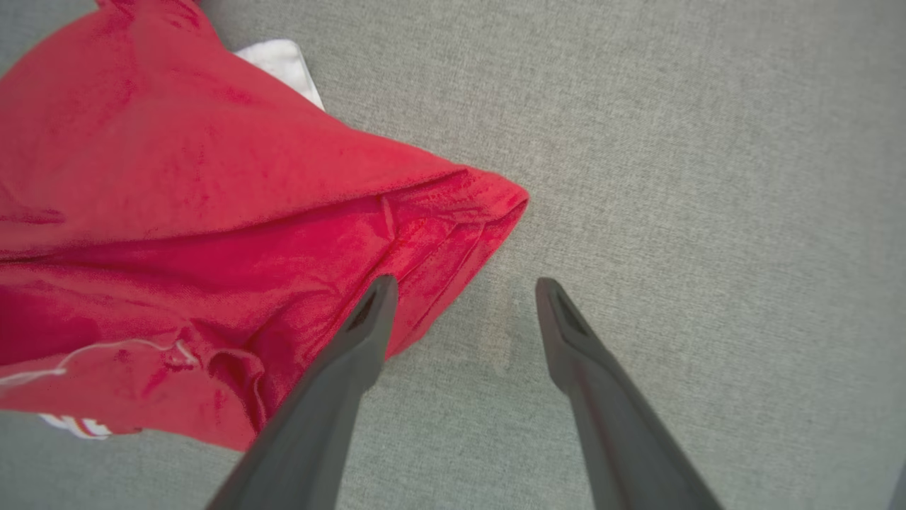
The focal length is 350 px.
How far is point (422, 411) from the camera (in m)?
0.16
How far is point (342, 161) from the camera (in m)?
0.13
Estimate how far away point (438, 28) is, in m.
0.16
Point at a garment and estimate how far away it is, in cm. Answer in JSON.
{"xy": [178, 198], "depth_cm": 12.7}
